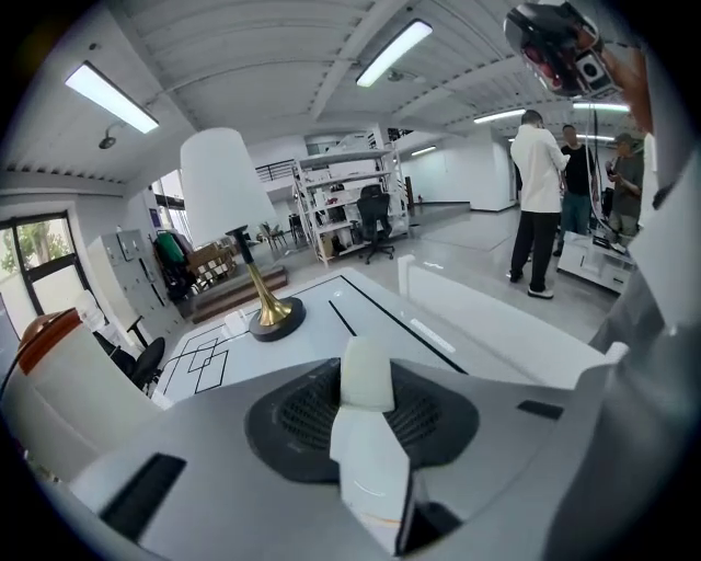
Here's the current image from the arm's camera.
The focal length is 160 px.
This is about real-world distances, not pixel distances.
Prompt: Work out how far the point at (202, 309) is from the point at (276, 285).
Response: 1.48 m

Prompt: Work out how far the point at (491, 265) is from the point at (415, 190).
Response: 5.89 m

Prompt: Work out how far the point at (458, 168) is from the point at (259, 342).
Response: 7.05 m

Prompt: what is distance of the point at (491, 265) to the camera
Response: 1.82 m

Prompt: Is the gap between the camera and the point at (415, 190) smaller than 9 m?
Response: Yep

